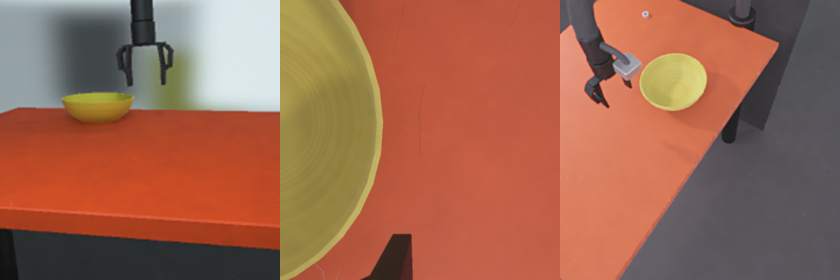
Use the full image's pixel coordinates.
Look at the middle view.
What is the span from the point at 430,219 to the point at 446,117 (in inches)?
2.91

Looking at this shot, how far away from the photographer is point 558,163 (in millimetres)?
213

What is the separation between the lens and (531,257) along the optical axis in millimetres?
220

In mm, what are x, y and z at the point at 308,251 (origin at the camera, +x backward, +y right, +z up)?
(-170, -60, -61)

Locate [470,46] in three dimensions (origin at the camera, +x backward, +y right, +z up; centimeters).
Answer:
(-20.7, 3.5, 6.3)

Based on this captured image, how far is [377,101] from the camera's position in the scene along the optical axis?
0.152 m

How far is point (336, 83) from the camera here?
19.8 centimetres

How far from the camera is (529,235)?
0.717 feet

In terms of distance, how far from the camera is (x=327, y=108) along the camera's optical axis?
0.207 meters

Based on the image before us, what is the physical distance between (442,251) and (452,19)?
0.535 ft

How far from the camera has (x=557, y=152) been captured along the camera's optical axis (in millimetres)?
212

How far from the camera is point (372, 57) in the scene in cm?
21.0
